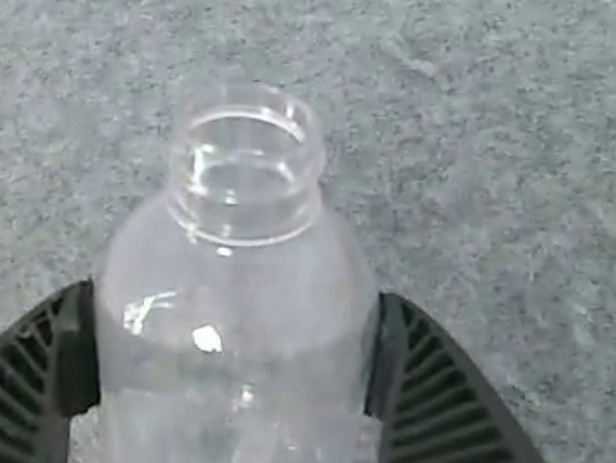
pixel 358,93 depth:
30 cm
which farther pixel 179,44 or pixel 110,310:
pixel 179,44
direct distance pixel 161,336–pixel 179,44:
21 cm
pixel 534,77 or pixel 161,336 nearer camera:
pixel 161,336
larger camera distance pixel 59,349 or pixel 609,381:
pixel 609,381
